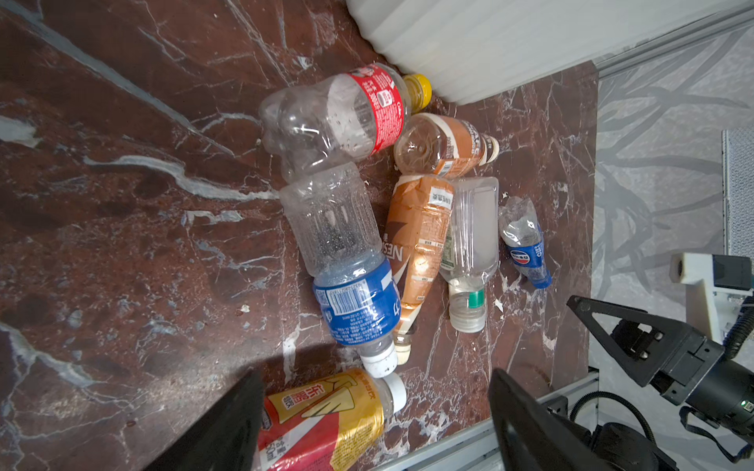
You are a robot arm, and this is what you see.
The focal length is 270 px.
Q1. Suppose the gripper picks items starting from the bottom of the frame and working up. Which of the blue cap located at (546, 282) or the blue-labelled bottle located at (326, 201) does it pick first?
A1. the blue cap

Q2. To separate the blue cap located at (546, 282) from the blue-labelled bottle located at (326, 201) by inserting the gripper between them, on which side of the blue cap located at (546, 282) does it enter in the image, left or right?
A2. left

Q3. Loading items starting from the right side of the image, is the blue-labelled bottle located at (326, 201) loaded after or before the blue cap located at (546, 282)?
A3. after

